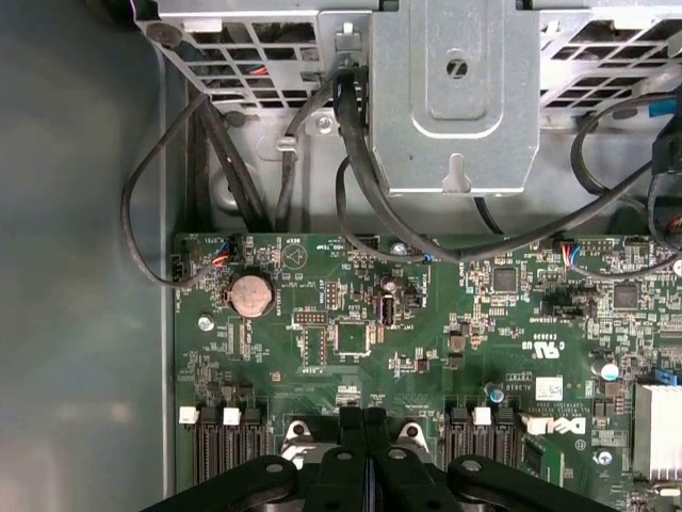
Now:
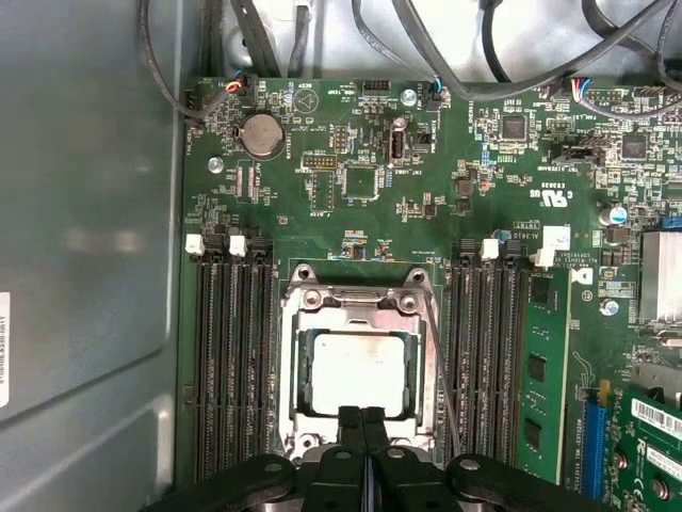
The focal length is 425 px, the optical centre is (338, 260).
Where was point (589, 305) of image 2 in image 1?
[583, 454]
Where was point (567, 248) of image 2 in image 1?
[560, 398]
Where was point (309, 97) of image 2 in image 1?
[298, 253]
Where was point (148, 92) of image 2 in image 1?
[134, 278]
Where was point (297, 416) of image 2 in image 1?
out of view
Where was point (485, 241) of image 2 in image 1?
[478, 411]
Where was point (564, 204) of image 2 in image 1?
[556, 355]
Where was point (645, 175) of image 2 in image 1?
[637, 324]
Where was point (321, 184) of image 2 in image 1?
[312, 340]
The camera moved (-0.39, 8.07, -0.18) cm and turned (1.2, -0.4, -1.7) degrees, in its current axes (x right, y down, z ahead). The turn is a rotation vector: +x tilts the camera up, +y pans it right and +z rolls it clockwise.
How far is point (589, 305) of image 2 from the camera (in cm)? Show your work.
Match in image 1: (583, 454)
Lens distortion: small
Corrected for the turn = (583, 454) rotated by (-1.2, 0.4, 1.7) degrees = (583, 473)
Disparity in y = 473 - 305 = 168 px
Pixels from centre = 473 - 260 = 213 px
Depth = (focal length * move down - pixels from centre * move ahead) / disparity = (425 * 8.07 - 213 * (-0.18)) / 168 = (3429.75 - (-38.34)) / 168 = 3468.09 / 168 = 20.6 cm
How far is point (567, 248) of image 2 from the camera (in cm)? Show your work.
Match in image 1: (560, 398)
Lens distortion: small
Corrected for the turn = (560, 398) rotated by (-1.2, 0.4, 1.7) degrees = (561, 415)
Disparity in y = 415 - 248 = 167 px
Pixels from centre = 415 - 260 = 155 px
Depth = (focal length * move down - pixels from centre * move ahead) / disparity = (425 * 8.07 - 155 * (-0.18)) / 167 = (3429.75 - (-27.9)) / 167 = 3457.65 / 167 = 20.7 cm
